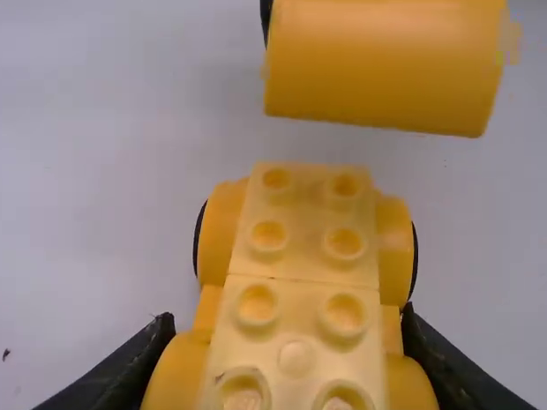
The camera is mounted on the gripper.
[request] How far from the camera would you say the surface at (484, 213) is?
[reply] about 133 mm
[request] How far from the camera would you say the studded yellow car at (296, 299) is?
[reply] about 66 mm
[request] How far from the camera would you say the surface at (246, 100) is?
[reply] about 182 mm
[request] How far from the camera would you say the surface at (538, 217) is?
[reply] about 132 mm
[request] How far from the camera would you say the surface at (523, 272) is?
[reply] about 116 mm
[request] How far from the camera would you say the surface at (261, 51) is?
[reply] about 217 mm
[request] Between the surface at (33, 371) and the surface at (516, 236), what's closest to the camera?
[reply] the surface at (33, 371)
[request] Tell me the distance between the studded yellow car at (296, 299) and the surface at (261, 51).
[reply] about 190 mm
